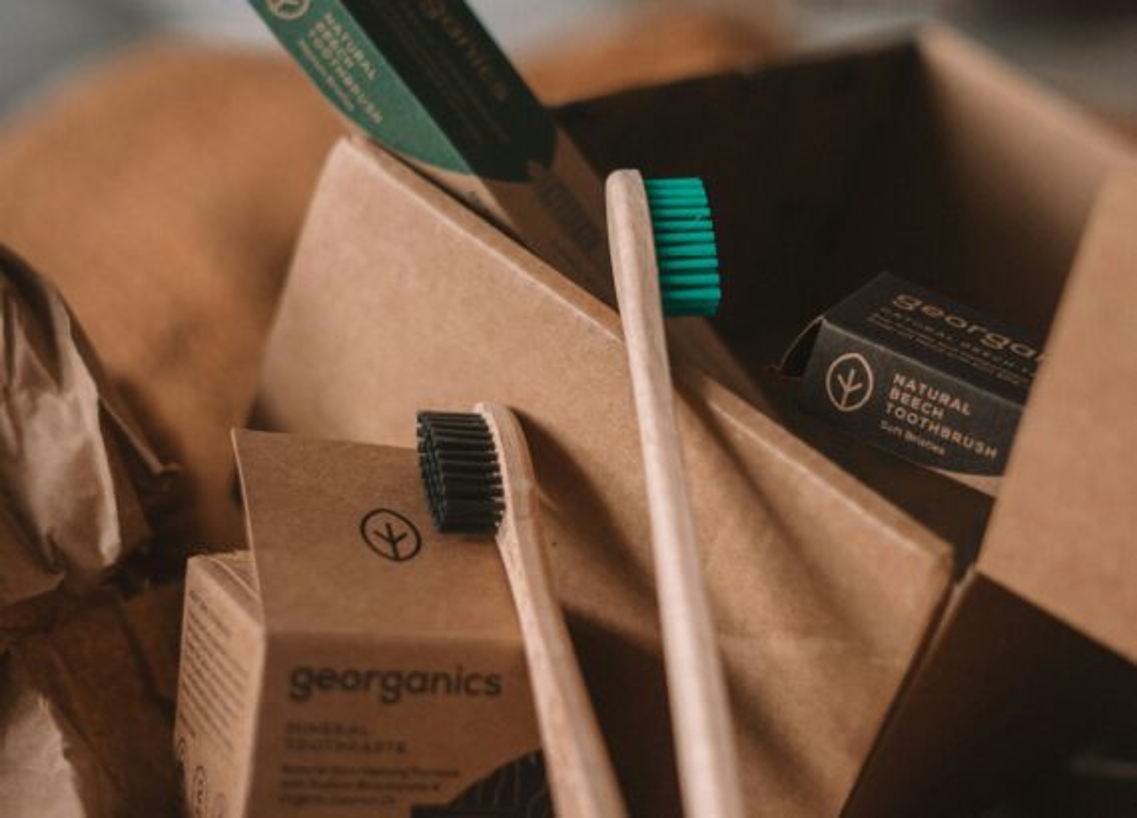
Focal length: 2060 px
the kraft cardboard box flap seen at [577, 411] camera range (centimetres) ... 41.4
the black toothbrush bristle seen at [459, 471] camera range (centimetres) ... 40.1
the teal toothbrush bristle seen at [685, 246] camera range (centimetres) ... 41.4
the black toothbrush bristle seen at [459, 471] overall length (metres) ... 0.025
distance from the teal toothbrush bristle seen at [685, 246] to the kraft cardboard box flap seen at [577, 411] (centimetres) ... 4.0
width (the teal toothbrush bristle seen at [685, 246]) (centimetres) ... 1.1
